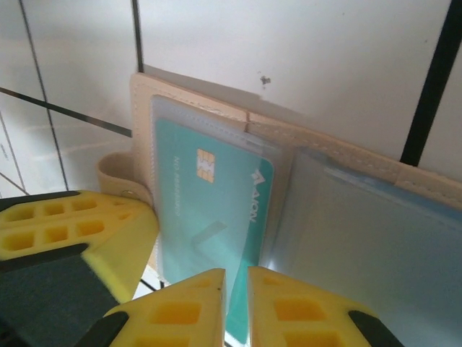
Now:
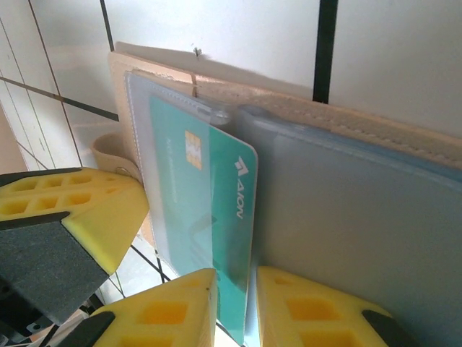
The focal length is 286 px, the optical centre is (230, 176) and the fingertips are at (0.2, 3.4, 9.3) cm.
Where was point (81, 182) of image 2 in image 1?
[87, 208]
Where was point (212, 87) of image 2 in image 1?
[268, 127]
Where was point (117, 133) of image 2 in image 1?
[126, 153]
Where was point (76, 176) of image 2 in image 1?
[77, 200]
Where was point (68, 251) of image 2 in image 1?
[84, 287]
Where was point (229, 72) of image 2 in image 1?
[294, 117]
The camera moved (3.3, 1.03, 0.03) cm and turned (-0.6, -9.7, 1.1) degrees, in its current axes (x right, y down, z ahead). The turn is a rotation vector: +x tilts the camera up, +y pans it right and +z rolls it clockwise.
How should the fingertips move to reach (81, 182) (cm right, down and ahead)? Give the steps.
In image 1: (87, 208)
Lens distortion: small
Without the rotation = (87, 208) rotated by (0.6, 9.7, -1.1) degrees = (144, 205)
Shift in x = 144 − 81 = 63 px
Pixels from centre = 144 − 230 = -86 px
Depth = (focal length × move right − pixels from centre × move ahead) ÷ shift = (286 × 3.3 − (-86) × 0.03) ÷ 63 = (943.8 − (-2.58)) ÷ 63 = 946.38 ÷ 63 = 15.0 cm
Right of the camera = (x − centre x) × depth ÷ focal length = (81 − 230) × 15.0 ÷ 286 = -7.8 cm
Down from the camera = (y − centre y) × depth ÷ focal length = (182 − 176) × 15.0 ÷ 286 = 0.3 cm
From the fingertips = (right, down, depth) − fingertips = (-7.8, 0.3, 15.0) − (0.2, 3.4, 9.3) = (-8.0, -3.1, 5.7) cm
Would closing now pinch that exact spot? no
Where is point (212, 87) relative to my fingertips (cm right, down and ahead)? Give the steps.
In image 1: (268, 127)
Lens distortion: small
Without the rotation = (268, 127) rotated by (0.6, 9.7, -1.1) degrees = (318, 121)
Shift in x = 318 − 212 = 106 px
Pixels from centre = 318 − 230 = 88 px
Depth = (focal length × move right − pixels from centre × move ahead) ÷ shift = (286 × 3.3 − 88 × 0.03) ÷ 106 = (943.8 − 2.64) ÷ 106 = 941.16 ÷ 106 = 8.9 cm
Right of the camera = (x − centre x) × depth ÷ focal length = (212 − 230) × 8.9 ÷ 286 = -0.6 cm
Down from the camera = (y − centre y) × depth ÷ focal length = (87 − 176) × 8.9 ÷ 286 = -2.8 cm
From the fingertips = (right, down, depth) − fingertips = (-0.6, -2.8, 8.9) − (0.2, 3.4, 9.3) = (-0.8, -6.2, -0.4) cm
Would closing now pinch that exact spot? no
